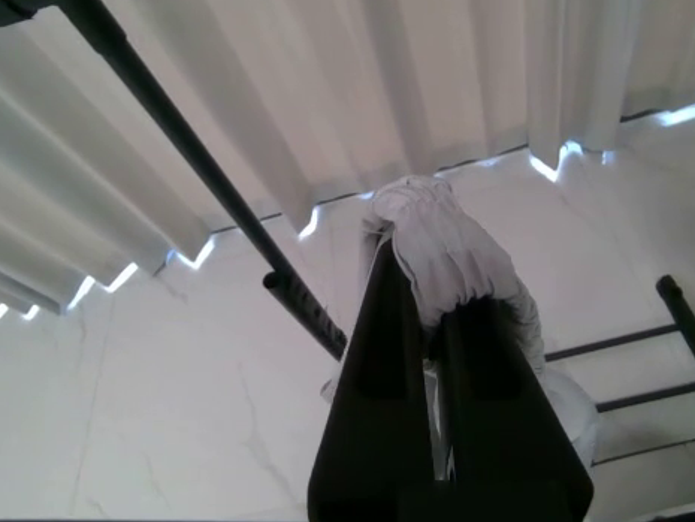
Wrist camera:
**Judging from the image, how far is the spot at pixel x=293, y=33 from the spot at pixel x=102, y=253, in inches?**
39.5 in

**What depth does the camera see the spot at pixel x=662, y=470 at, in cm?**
77.8 cm

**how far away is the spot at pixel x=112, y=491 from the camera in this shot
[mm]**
1350 mm

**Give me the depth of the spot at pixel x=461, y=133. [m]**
1.437 m

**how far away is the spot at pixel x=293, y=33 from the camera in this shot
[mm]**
1112 mm

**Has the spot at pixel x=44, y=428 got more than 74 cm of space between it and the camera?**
yes

